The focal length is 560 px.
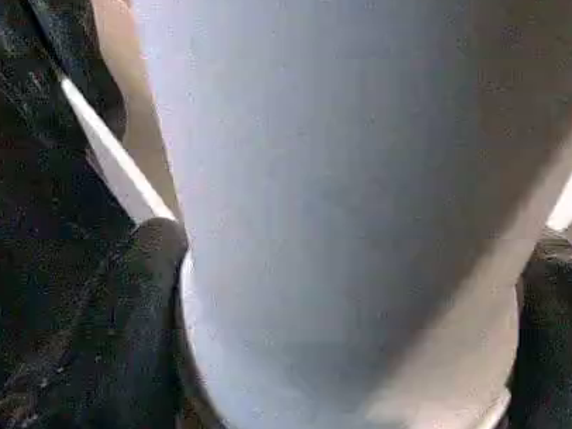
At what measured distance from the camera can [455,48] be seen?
39mm

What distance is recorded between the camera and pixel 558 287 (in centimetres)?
8.1

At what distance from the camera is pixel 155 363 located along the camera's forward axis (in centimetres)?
7.9

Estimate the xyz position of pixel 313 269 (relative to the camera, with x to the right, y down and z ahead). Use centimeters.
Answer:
(0.3, 0.5, 5.6)

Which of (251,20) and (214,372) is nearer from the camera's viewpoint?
(251,20)

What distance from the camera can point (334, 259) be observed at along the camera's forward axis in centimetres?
5.4

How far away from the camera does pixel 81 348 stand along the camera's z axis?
6.9 centimetres

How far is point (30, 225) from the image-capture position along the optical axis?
0.635 ft

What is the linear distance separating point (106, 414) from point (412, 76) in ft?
0.172

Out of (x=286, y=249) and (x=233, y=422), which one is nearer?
(x=286, y=249)

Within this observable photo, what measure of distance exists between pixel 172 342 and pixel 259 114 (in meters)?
0.049

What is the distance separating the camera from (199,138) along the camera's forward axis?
0.172ft

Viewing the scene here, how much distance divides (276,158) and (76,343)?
0.040 m

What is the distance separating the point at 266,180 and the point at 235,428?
0.046 metres

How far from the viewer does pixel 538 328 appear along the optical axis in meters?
0.081

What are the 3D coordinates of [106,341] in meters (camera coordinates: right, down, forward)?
(-0.023, 0.016, 0.071)

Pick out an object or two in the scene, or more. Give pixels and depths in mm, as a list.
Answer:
- leg (368, 109): 42 mm

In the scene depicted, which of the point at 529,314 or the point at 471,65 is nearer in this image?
the point at 471,65
